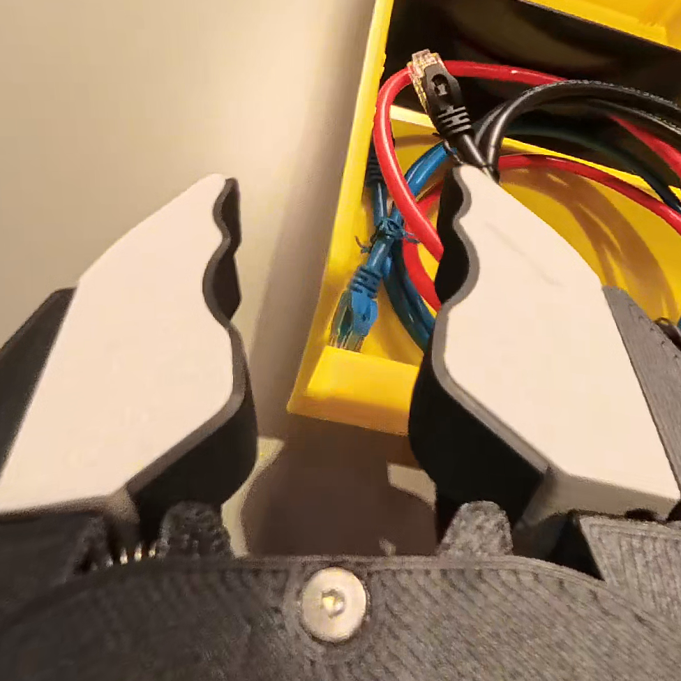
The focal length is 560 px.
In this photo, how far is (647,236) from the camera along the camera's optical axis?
265 mm

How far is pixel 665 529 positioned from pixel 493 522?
0.02m

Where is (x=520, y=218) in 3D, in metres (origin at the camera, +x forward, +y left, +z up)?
(0.105, -0.035, 0.024)

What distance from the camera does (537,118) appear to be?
0.780 feet

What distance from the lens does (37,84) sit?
218 mm

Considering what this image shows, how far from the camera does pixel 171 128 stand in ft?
0.75

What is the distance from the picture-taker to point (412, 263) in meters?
0.20

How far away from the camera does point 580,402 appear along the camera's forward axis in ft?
0.25

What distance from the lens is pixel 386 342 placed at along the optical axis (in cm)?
22.2

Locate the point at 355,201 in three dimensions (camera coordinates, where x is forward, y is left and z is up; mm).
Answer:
(132, -4, 35)

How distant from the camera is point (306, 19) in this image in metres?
0.26

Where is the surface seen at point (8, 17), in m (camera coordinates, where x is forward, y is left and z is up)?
(0.222, 0.146, 0.142)

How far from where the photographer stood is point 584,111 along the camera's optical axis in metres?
0.23
